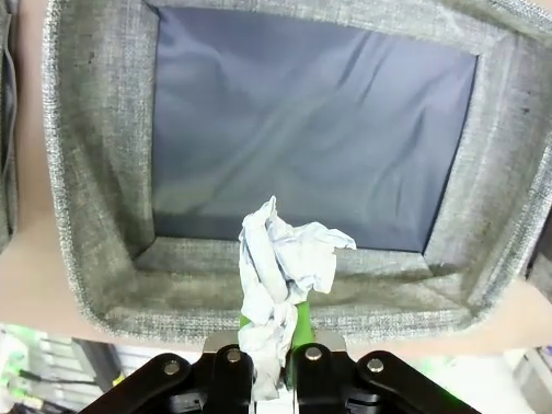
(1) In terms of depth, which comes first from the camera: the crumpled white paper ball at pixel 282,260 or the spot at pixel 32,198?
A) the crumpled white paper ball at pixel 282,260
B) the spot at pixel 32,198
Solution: A)
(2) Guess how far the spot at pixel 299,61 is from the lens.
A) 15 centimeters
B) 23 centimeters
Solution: B)
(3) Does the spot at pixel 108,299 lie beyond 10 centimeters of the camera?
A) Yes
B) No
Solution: A)
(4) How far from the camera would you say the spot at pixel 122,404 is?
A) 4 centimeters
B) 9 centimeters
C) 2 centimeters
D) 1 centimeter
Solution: B)
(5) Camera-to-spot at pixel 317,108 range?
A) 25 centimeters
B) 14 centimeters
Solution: A)
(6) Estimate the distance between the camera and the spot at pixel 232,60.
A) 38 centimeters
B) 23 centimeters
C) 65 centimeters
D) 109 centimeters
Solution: B)
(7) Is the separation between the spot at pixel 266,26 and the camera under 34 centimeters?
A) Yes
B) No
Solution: A)
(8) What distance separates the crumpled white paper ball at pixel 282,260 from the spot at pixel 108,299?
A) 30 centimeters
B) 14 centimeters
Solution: B)
